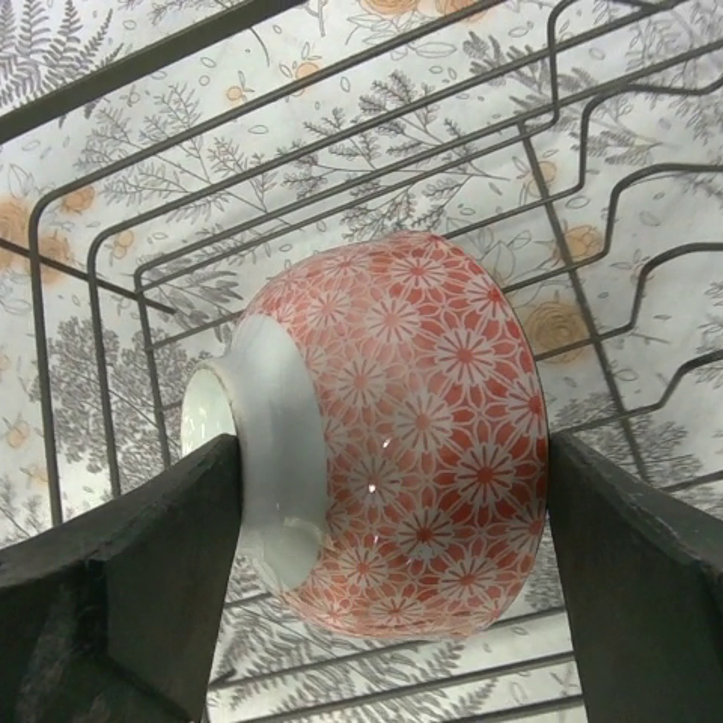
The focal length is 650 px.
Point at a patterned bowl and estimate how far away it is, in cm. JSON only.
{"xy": [371, 387], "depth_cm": 12.5}
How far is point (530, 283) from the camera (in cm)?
28.3
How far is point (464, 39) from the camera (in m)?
0.32
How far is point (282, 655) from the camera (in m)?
0.28
